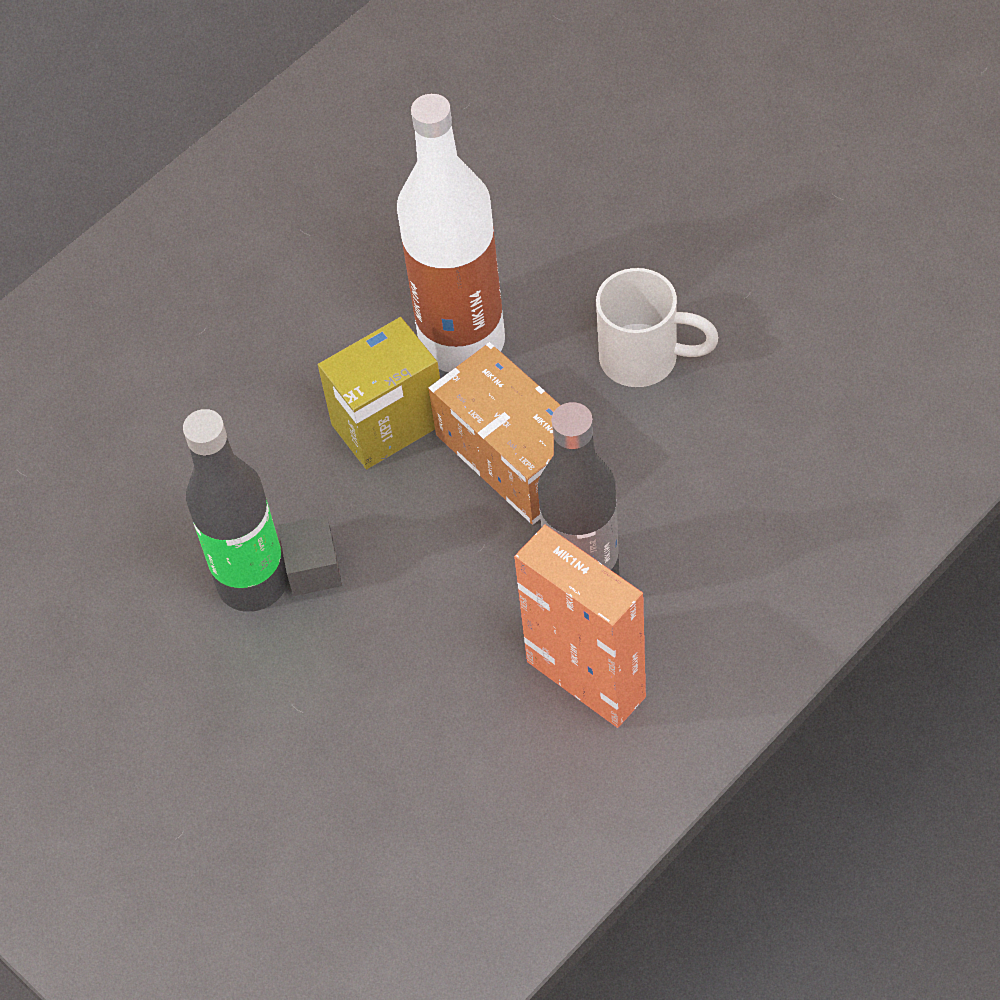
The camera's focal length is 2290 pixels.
**Question:** Report the depth value at the point at (627, 615). Give it in feet.
**Answer:** ~5.5 ft

**Question:** Give me the depth of the mug at pixel (643, 328). Give it in feet.
**Answer:** ~6.6 ft

**Question:** What's the 3D distance the box at pixel (582, 625) to the bottle at pixel (232, 518)? Give it in feet.
**Answer:** ~0.9 ft

**Question:** The bottle at pixel (232, 518) — depth? Give it in feet.
**Answer:** ~5.8 ft

**Question:** If I'm looking through this camera, how far away is the box at pixel (582, 625)? Give it in feet.
**Answer:** ~5.6 ft

**Question:** The mug at pixel (643, 328) is how far from the point at (627, 615)? Give it in feet.
**Answer:** ~1.3 ft

